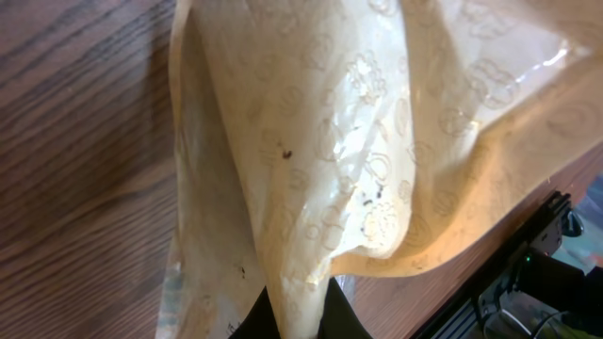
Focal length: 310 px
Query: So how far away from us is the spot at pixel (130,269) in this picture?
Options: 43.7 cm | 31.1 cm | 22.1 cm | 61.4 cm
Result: 22.1 cm
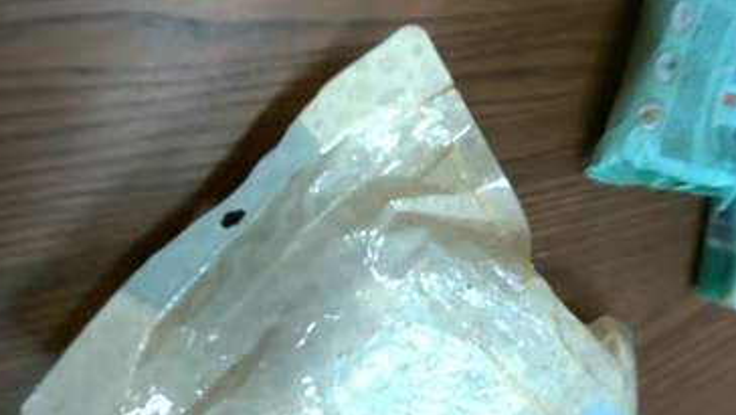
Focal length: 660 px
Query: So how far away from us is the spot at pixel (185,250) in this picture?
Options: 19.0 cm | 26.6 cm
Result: 19.0 cm
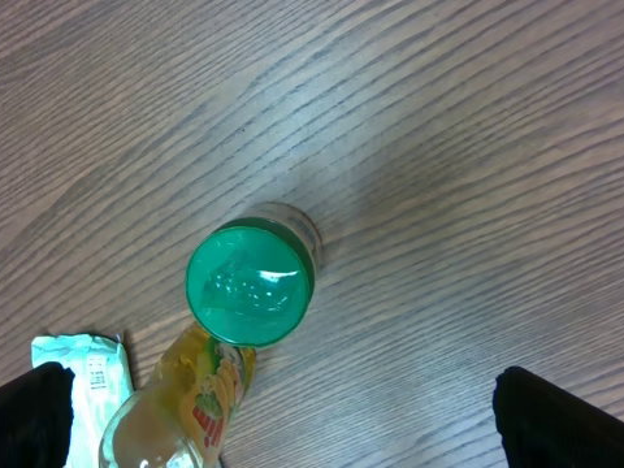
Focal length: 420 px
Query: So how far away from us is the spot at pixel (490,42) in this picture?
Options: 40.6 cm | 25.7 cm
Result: 25.7 cm
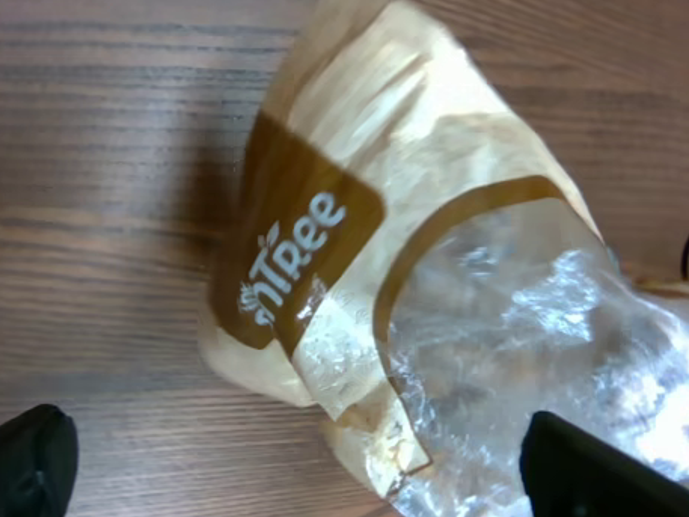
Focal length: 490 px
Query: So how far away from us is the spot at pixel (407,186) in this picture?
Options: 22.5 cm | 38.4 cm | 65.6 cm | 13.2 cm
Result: 13.2 cm
